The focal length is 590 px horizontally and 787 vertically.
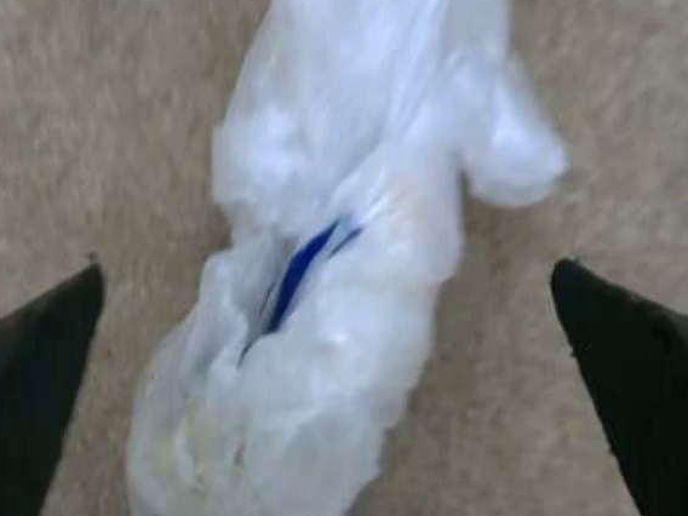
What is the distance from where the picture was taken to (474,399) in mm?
136

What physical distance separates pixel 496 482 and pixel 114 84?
11.3cm

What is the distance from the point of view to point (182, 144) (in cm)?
13.6

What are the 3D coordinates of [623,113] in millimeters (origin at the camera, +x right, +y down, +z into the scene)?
(65, -25, 144)

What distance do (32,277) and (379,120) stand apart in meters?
0.08

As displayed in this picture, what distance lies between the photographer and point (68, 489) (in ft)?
0.42

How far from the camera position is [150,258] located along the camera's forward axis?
0.435ft

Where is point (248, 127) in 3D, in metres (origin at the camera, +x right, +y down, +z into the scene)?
(-0.021, -0.021, 0.126)

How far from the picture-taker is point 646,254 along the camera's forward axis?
14.2 centimetres

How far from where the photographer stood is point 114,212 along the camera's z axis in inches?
5.25

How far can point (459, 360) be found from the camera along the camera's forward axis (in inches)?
5.38

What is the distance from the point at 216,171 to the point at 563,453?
0.300 feet

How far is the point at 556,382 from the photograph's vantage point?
13.8 centimetres

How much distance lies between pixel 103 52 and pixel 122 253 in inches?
1.46

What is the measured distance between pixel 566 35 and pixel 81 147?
4.58 inches

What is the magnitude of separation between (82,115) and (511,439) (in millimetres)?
115

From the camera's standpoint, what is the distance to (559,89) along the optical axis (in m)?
0.14

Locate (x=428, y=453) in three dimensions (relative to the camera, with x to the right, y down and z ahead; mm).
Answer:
(19, 33, 134)
